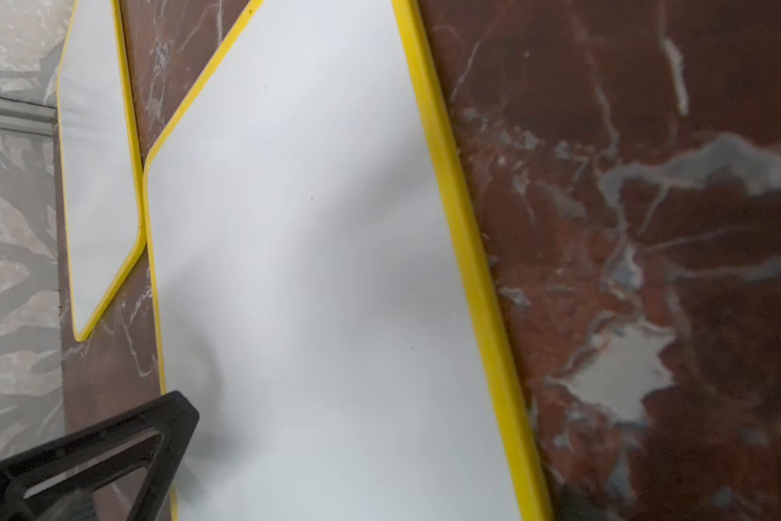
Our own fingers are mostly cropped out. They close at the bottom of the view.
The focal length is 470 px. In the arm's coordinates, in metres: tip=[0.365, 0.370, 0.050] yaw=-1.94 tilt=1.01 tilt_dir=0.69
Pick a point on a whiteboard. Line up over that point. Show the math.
Whiteboard: pixel (98, 129)
Where the gripper would land: (445, 465)
Offset right in the picture ≈ -0.350 m
Offset up in the picture ≈ 0.128 m
Picture right, in the arm's axes = (cos(yaw), sin(yaw)) = (cos(-1.94), sin(-1.94)) = (-0.361, -0.933)
Picture up, in the arm's axes = (-sin(yaw), cos(yaw)) = (0.933, -0.361)
Move = offset right · picture right + offset up · picture up = -0.350 · (-0.361, -0.933) + 0.128 · (0.933, -0.361) = (0.246, 0.280) m
New position = tip + move = (0.365, 0.370) + (0.246, 0.280) = (0.611, 0.650) m
Distance to move = √(0.246² + 0.280²) = 0.373 m
Lined up to begin with (within 0.02 m)? 0.373 ≥ 0.02, so no
